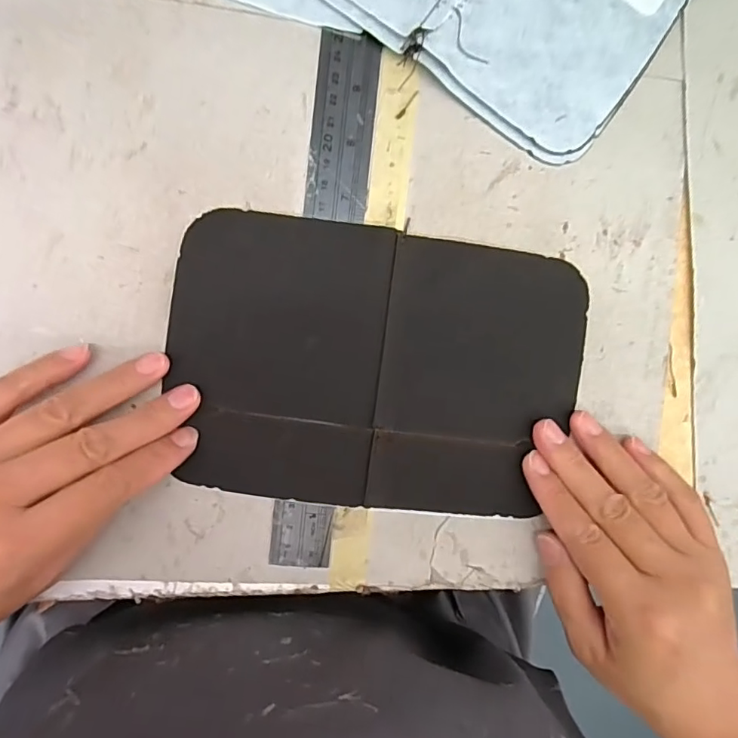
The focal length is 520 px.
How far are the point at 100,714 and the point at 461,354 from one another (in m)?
0.208

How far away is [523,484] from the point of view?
260 mm

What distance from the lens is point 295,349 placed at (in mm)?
252

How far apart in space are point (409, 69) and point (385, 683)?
26.7 centimetres

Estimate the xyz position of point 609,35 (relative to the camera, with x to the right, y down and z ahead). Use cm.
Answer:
(11.5, -16.0, 25.2)

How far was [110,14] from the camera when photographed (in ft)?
0.778

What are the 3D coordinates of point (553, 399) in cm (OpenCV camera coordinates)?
(9.3, 1.5, 26.4)

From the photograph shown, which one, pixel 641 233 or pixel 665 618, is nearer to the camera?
pixel 665 618

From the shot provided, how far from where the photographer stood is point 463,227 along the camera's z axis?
257mm

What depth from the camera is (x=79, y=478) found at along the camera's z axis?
0.209 meters

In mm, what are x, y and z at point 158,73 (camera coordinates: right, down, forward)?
(-96, -135, 240)

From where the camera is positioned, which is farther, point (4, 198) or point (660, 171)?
point (660, 171)

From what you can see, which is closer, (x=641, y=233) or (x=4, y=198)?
(x=4, y=198)

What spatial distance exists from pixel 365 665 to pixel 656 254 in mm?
236

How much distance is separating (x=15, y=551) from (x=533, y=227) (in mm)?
259

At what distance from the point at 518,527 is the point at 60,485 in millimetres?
207

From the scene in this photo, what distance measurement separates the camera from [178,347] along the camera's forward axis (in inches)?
9.72

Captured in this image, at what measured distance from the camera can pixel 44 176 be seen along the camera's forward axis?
23.7 centimetres

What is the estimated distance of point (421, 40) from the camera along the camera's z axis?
0.784ft

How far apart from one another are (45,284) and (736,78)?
0.348 metres

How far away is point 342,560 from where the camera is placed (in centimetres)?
25.7
